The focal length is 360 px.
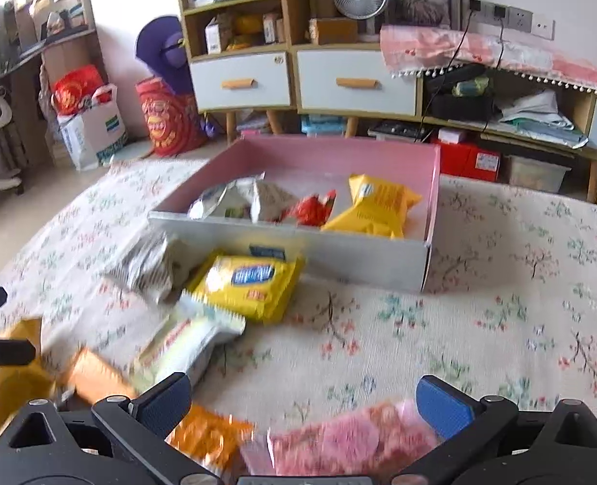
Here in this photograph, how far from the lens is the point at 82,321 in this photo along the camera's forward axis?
0.915 feet

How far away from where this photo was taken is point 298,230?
266mm

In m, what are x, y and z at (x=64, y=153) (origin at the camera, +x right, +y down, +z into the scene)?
(-1.270, -0.531, 1.628)

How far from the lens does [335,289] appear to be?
0.901ft

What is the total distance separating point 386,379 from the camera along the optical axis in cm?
20.7

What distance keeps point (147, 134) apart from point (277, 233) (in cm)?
170.9

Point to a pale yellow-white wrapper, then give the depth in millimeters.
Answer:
(184, 344), 228 millimeters

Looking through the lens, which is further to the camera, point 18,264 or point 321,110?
point 321,110

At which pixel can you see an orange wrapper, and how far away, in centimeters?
(209, 436), 17.1 centimeters

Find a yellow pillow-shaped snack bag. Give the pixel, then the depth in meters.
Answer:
(378,208), 0.278 meters

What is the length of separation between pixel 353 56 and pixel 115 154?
1239 millimetres

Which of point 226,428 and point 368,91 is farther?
point 368,91

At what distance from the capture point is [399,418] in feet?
0.527

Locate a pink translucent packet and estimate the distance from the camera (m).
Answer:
(344,443), 0.149 m

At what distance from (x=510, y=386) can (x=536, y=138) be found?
94.5 cm

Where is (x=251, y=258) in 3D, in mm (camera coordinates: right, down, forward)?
(-39, 13, 297)

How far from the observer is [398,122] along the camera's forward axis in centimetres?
107.4

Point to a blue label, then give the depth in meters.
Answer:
(254, 273), 0.265 meters

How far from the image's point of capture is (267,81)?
1.092 meters

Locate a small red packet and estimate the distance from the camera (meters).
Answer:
[310, 208], 0.301 meters

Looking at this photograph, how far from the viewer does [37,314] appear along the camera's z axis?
0.966 ft

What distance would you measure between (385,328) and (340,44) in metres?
0.964

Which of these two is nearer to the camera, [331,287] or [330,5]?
[331,287]
